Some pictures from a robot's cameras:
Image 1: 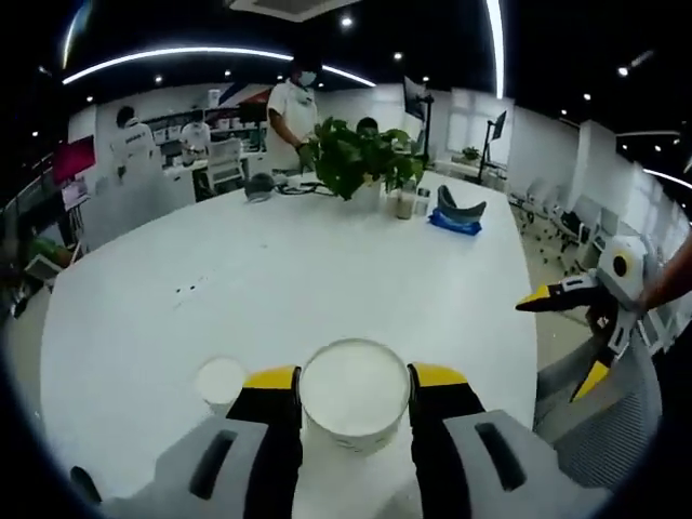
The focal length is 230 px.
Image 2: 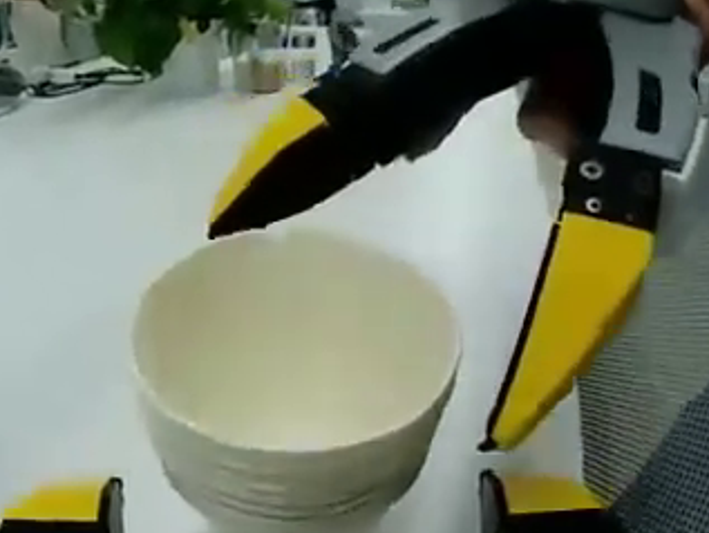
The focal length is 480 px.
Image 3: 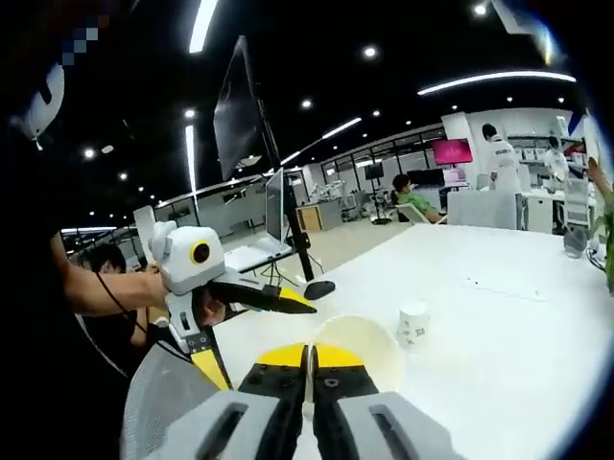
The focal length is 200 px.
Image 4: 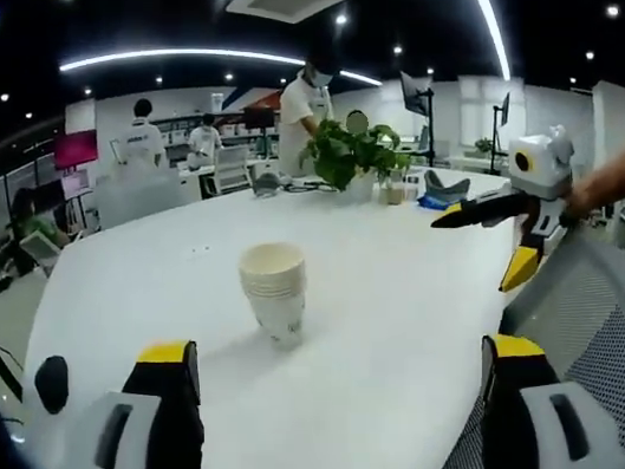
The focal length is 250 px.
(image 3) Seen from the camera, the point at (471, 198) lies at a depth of 83.1 centimetres.
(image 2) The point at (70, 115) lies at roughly 66.7 centimetres from the camera.
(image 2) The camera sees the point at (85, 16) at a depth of 60.9 centimetres.
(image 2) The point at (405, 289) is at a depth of 11.5 centimetres.
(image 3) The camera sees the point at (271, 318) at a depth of 54.4 centimetres.
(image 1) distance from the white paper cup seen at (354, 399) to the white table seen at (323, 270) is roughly 37.0 centimetres
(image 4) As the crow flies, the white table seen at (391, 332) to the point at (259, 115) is 444.0 centimetres.
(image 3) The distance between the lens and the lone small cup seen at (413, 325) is 28.8 centimetres.
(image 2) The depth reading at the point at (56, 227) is 35.2 centimetres.
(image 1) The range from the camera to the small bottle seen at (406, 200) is 71.0 centimetres.
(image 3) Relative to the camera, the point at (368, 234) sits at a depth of 383.2 centimetres.
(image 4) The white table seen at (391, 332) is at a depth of 29.3 centimetres.
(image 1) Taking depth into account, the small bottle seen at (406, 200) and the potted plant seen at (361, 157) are 21.0 centimetres apart.
